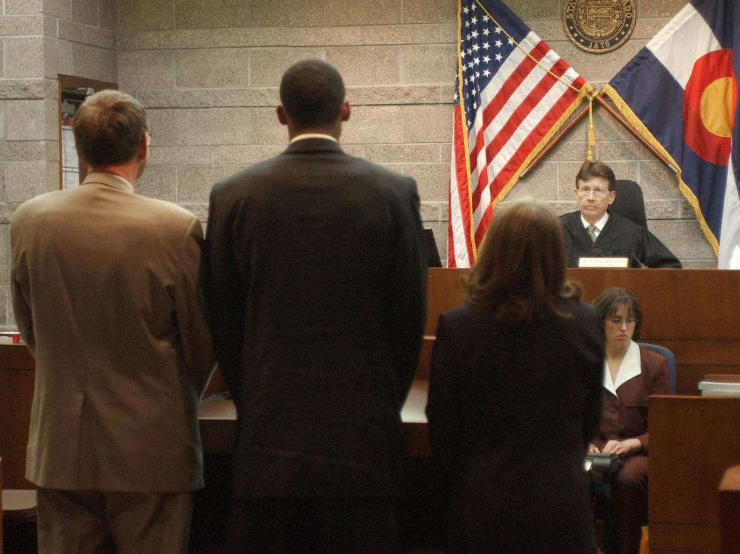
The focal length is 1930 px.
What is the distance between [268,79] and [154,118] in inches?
34.1

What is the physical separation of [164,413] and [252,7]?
9409 millimetres

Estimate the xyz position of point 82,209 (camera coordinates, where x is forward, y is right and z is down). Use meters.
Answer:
(4.00, -0.59, -0.14)

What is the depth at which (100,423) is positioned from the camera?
392 centimetres

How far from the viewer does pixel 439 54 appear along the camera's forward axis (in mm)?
12888

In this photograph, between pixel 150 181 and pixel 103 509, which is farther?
pixel 150 181

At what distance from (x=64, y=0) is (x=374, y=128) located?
2291 mm

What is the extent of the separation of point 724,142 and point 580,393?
8.67 m

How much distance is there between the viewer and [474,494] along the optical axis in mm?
3683

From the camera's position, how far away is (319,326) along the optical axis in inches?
138

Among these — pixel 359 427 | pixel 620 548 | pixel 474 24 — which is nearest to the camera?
pixel 359 427

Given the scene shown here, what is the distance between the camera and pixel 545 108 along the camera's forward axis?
12.6m

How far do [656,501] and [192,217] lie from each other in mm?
1914

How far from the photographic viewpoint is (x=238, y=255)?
366 centimetres

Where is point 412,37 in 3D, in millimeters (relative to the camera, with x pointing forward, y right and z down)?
(12905, 287, -1606)

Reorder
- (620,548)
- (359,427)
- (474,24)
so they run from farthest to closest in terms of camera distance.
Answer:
(474,24) > (620,548) > (359,427)

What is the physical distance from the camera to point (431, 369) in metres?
3.81

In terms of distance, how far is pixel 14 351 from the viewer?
7488mm

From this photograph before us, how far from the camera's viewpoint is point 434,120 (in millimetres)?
12896

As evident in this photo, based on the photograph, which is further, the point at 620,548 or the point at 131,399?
the point at 620,548

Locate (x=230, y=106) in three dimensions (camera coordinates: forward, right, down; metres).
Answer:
(13.19, -0.95, -1.17)

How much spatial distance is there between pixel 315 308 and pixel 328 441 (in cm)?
24
